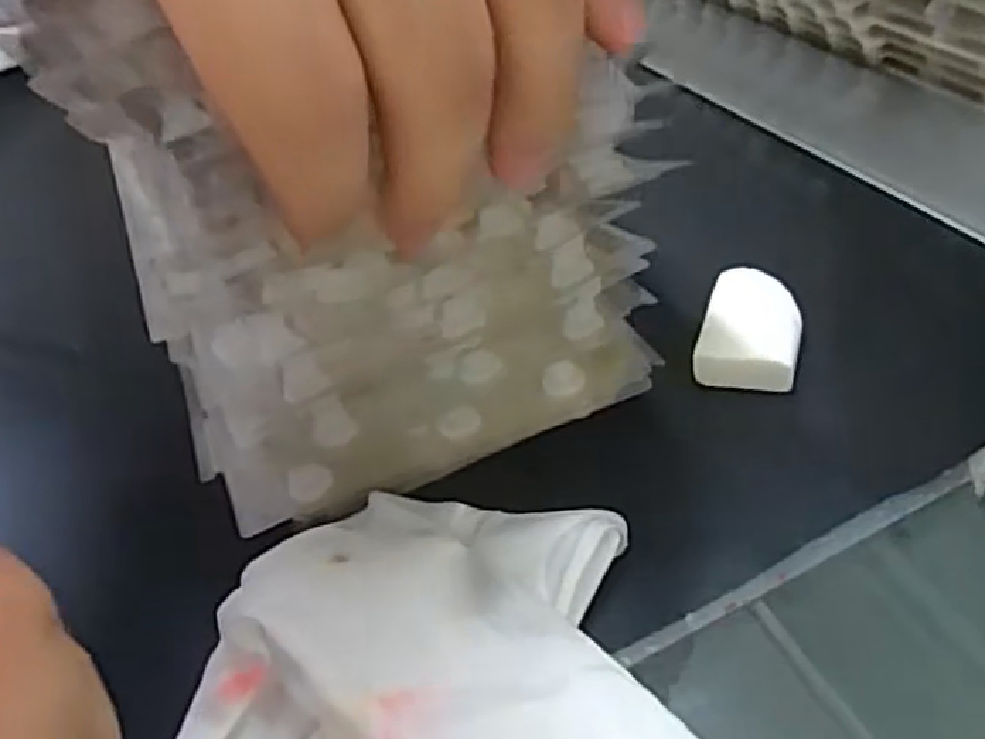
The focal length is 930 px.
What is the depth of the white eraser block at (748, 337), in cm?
24.9
